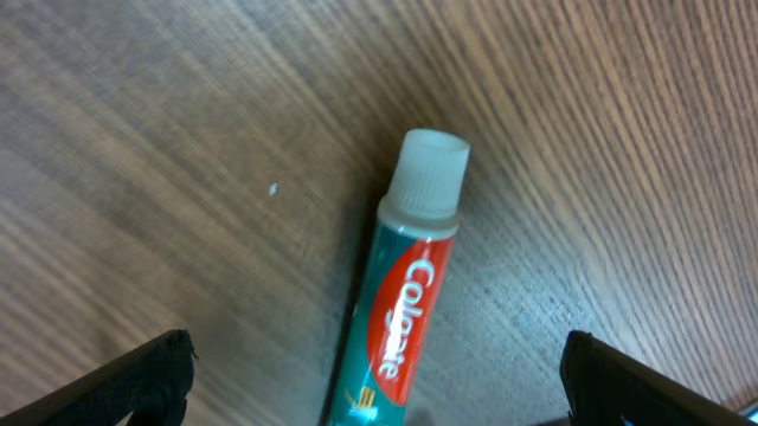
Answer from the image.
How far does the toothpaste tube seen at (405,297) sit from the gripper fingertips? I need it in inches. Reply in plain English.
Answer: Distance from the fingertips to the toothpaste tube seen at (405,297): 0.6 inches.
